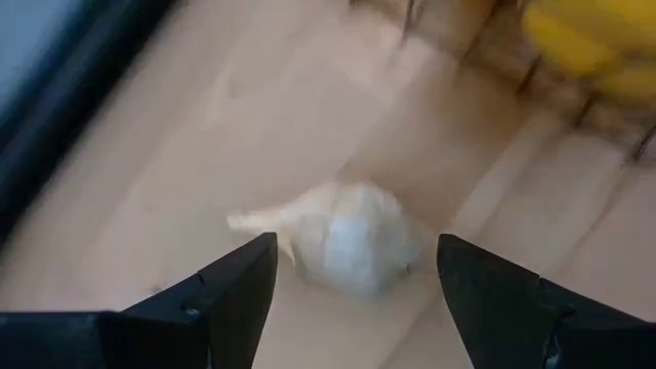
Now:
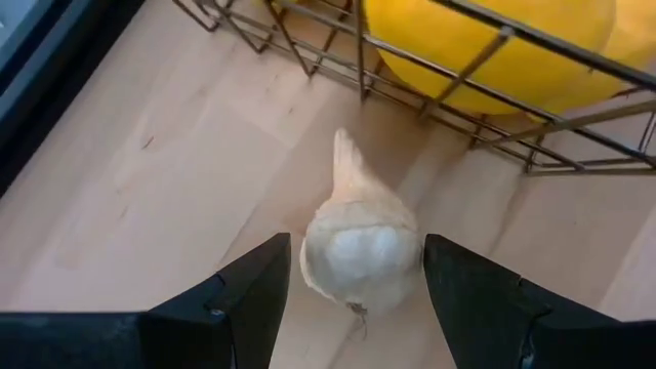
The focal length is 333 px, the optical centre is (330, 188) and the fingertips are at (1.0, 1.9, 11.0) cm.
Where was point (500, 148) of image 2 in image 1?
[606, 133]
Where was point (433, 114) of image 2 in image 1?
[535, 90]
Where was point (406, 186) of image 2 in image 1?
[500, 164]
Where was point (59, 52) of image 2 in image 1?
out of view
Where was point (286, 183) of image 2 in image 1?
[376, 146]
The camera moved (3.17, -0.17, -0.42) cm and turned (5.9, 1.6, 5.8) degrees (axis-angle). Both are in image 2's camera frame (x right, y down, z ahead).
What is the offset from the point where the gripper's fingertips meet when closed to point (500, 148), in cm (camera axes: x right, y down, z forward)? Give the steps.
In image 1: (606, 133)
Lens distortion: small
Corrected for the turn = (606, 133) rotated by (-5.9, -1.6, -5.8) degrees = (582, 143)
Shift in x = 582 - 500 = 82 px
Pixels from centre = 582 - 330 = 252 px
Depth = (focal length * move right - pixels from centre * move ahead) / shift = (333 * 3.17 - 252 * (-0.42)) / 82 = (1055.61 - (-105.84)) / 82 = 1161.45 / 82 = 14.2 cm
Right of the camera = (x - centre x) * depth / focal length = (500 - 330) * 14.2 / 333 = 7.2 cm
Down from the camera = (y - centre y) * depth / focal length = (148 - 188) * 14.2 / 333 = -1.7 cm
Offset = (right, down, depth) - fingertips = (7.2, -1.7, 14.2) - (1.0, 1.9, 11.0) = (6.2, -3.6, 3.2) cm
Between the fingers? no
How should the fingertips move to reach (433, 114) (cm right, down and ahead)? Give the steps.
In image 1: (535, 90)
Lens distortion: small
Corrected for the turn = (535, 90) rotated by (-5.9, -1.6, -5.8) degrees = (508, 109)
Shift in x = 508 - 433 = 75 px
Pixels from centre = 508 - 330 = 178 px
Depth = (focal length * move right - pixels from centre * move ahead) / shift = (333 * 3.17 - 178 * (-0.42)) / 75 = (1055.61 - (-74.76)) / 75 = 1130.37 / 75 = 15.1 cm
Right of the camera = (x - centre x) * depth / focal length = (433 - 330) * 15.1 / 333 = 4.7 cm
Down from the camera = (y - centre y) * depth / focal length = (114 - 188) * 15.1 / 333 = -3.4 cm
Offset = (right, down, depth) - fingertips = (4.7, -3.4, 15.1) - (1.0, 1.9, 11.0) = (3.7, -5.3, 4.1) cm
Between the fingers? no
